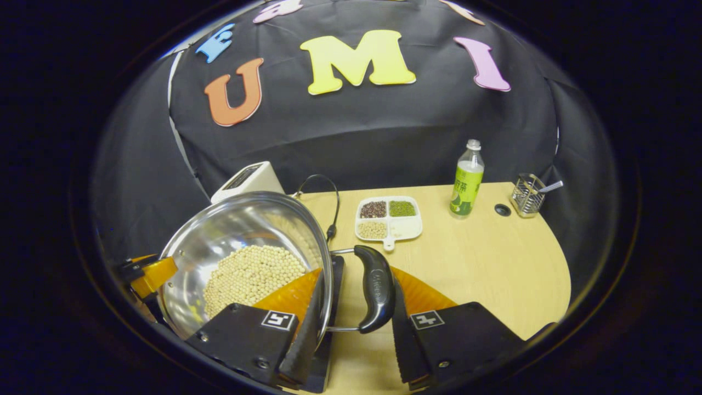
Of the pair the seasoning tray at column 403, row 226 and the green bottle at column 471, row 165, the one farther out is the seasoning tray.
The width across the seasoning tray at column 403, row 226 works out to 162 millimeters.
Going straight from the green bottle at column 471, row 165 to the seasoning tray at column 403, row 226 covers 223 millimeters.
